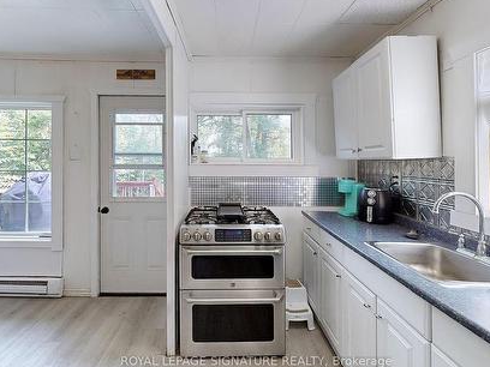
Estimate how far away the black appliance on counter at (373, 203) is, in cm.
260.4
